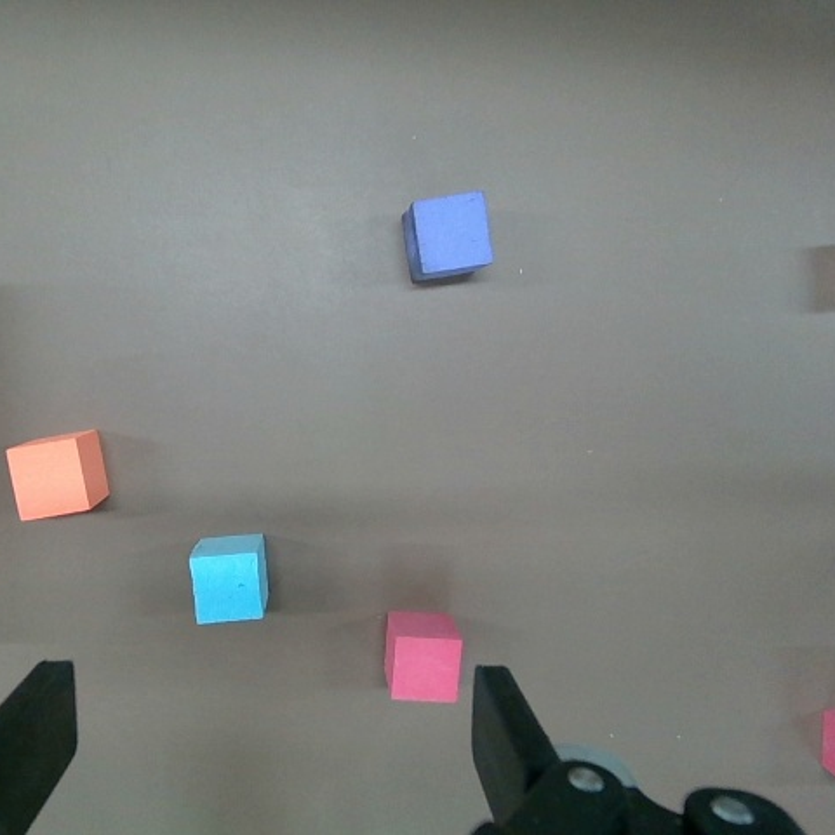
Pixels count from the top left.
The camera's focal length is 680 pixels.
> Tapping the resting block seen at (x=421, y=639) on its right side as the camera sees it: will that move the resting block seen at (x=421, y=639) away from the blue block seen at (x=228, y=564)?
No.
> A curtain drawn across the picture starting from the right side would cover which first, the blue block seen at (x=228, y=564) or the resting block seen at (x=421, y=639)?
The resting block.
